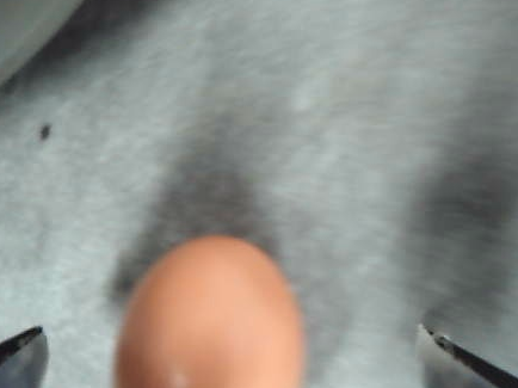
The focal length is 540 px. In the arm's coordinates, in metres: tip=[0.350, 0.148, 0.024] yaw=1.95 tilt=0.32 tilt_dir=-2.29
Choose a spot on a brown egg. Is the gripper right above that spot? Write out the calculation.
Brown egg: at (208, 358)
Going straight down, the gripper lands at: (242, 342)
Gap right in the picture ≈ -0.004 m
Gap up in the picture ≈ 0.004 m
Picture right, in the arm's axes = (cos(yaw), sin(yaw)) = (cos(1.95), sin(1.95)) = (-0.370, 0.929)
Picture up, in the arm's axes = (-sin(yaw), cos(yaw)) = (-0.929, -0.370)
Move = gap right × picture right + gap up × picture up = -0.004 × (-0.370, 0.929) + 0.004 × (-0.929, -0.370) = (-0.002, -0.005) m
Goal = tip + move = (0.350, 0.148) + (-0.002, -0.005) = (0.348, 0.143) m
Length of the move = √((-0.002)² + (-0.005)²) = 0.005 m
Lined up (within 0.02 m)? 0.005 < 0.02, so yes
